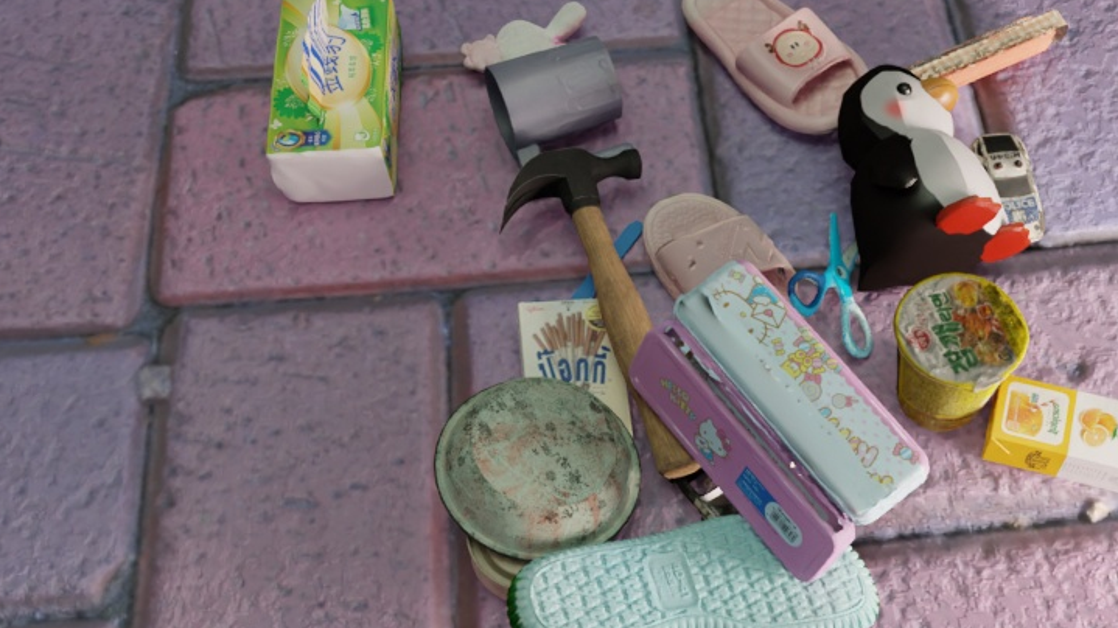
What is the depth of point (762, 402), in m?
0.99
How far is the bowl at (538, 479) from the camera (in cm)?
106.4
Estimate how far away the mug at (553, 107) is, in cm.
127.5
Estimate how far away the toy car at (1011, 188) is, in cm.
123.0
